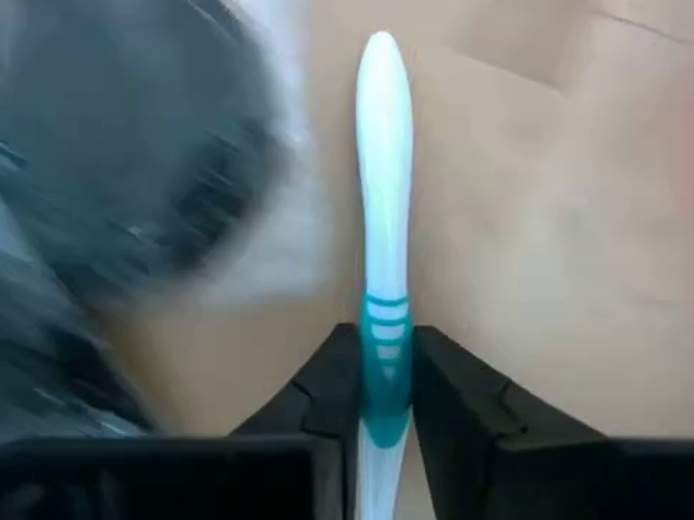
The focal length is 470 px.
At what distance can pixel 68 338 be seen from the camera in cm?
10.8

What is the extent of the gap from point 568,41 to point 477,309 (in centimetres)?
6.7

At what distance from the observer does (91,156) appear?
108 mm

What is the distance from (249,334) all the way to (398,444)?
42 millimetres

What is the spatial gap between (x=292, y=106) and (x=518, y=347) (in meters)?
0.077

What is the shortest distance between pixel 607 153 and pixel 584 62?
0.022 m

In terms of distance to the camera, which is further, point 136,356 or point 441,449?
point 136,356

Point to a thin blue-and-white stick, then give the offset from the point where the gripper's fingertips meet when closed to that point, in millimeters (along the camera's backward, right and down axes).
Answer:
[379, 172], offset (1, 0, -39)

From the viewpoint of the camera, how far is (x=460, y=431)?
7.0cm

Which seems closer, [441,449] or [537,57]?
[441,449]

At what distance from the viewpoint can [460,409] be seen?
70mm

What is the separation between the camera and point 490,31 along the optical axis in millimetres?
112

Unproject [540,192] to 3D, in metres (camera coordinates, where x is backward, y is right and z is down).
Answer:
(-0.110, 0.045, -0.016)

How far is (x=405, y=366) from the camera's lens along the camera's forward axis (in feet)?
0.326

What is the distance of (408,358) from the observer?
98 mm

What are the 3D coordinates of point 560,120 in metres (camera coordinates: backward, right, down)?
(-0.110, 0.050, -0.033)

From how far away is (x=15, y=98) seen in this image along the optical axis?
0.351 feet

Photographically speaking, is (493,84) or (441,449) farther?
(493,84)
